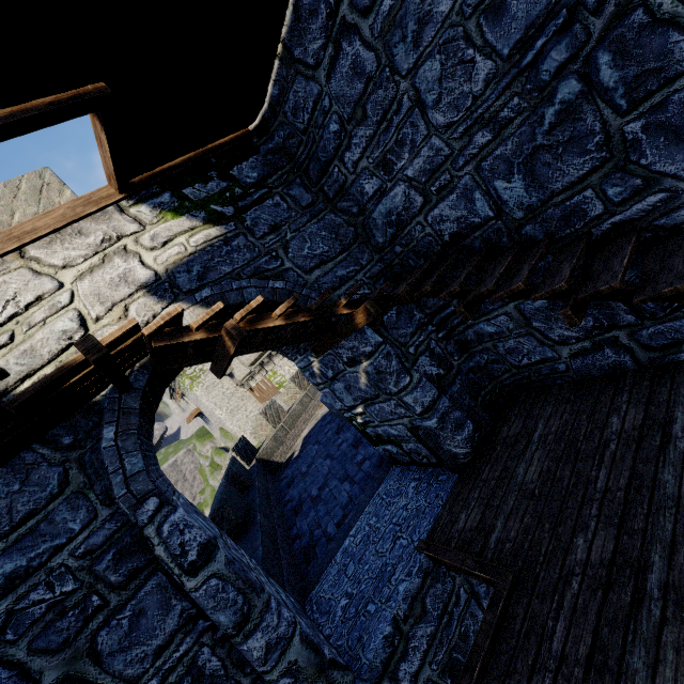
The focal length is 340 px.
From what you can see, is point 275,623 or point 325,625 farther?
point 325,625

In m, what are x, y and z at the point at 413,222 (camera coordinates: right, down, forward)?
(1.00, -1.68, 4.81)

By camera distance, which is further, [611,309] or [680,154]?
[611,309]

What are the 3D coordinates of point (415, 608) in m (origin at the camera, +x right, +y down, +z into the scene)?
(0.90, 3.28, 4.21)

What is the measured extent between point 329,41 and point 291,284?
9.27 ft

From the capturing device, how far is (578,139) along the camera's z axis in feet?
10.3

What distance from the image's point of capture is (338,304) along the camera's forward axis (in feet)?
12.5

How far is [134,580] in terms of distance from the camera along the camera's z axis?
3.21m

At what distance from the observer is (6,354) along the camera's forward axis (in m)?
3.30

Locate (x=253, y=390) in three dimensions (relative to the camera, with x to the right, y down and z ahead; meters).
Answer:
(-9.59, 5.29, 37.19)

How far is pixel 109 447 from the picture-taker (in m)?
3.35

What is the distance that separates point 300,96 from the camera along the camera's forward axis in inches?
181

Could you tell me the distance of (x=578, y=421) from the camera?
13.9 ft

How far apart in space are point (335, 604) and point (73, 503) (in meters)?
3.77

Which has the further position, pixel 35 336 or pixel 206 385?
pixel 206 385

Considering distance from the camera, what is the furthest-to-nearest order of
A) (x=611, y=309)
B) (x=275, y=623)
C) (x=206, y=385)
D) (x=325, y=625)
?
(x=206, y=385) > (x=325, y=625) > (x=611, y=309) > (x=275, y=623)

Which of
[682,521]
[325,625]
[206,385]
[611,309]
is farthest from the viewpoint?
[206,385]

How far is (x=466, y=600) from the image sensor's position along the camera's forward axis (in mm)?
4516

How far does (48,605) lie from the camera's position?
9.63 ft

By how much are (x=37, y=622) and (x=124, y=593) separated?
62cm

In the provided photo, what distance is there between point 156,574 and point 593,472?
4.50 metres

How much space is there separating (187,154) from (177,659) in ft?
18.8

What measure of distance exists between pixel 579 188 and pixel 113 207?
514cm
